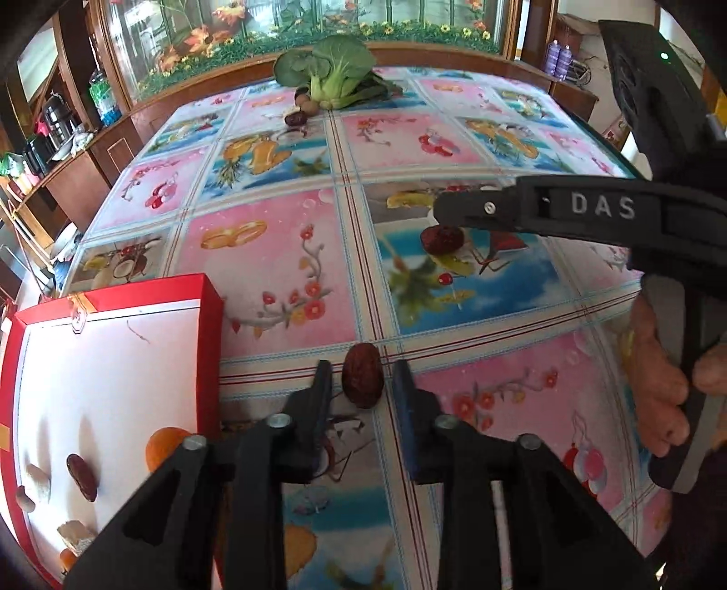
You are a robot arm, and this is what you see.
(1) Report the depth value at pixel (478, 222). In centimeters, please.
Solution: 11.6
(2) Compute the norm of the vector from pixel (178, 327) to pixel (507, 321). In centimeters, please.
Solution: 19.2
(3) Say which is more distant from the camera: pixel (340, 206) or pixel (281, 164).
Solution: pixel (281, 164)
